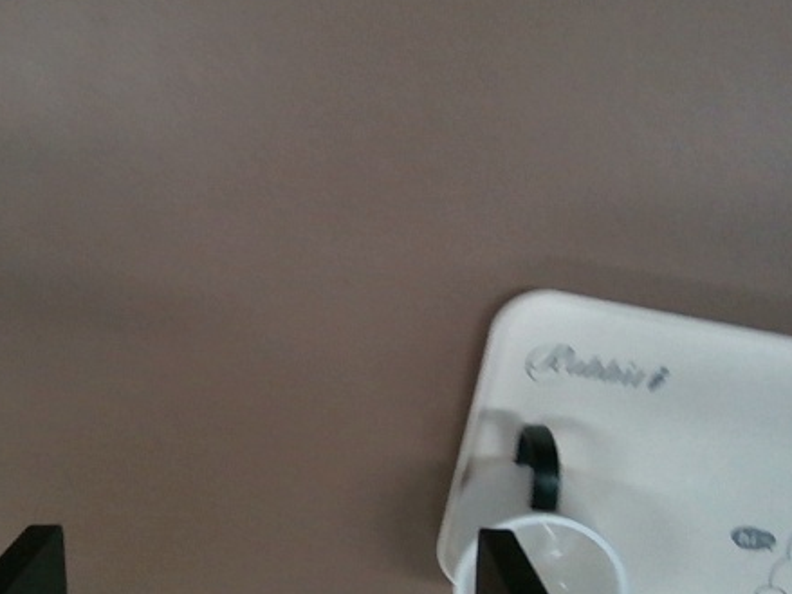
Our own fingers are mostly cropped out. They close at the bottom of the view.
In the pointing direction, the distance still to close between the jaws and the white cup at [580, 569] is 25.2 cm.
The lateral shift required before the jaws line up with the white cup at [580, 569] is 17.3 cm to the right.
The gap between the jaw tips and the tray at [724, 448] is about 39.7 cm.
To line up on the white cup at [580, 569], the camera view shows the gripper should go down.
